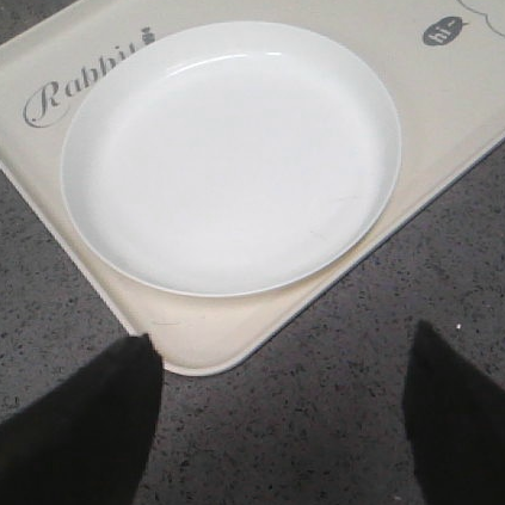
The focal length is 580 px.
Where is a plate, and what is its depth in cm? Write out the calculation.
Position in the image: (232, 156)
Opposite edges: (61, 159), (400, 159)
Size in the image = 400 - 61 = 339 px
True size ≈ 18.3 cm
Depth = focal length * true size / size in the image = 580 * 18.3 / 339 = 31.3 cm
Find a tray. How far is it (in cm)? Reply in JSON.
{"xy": [468, 59], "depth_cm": 36.0}
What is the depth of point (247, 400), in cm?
27.0
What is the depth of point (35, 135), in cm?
35.7
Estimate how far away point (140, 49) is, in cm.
38.9
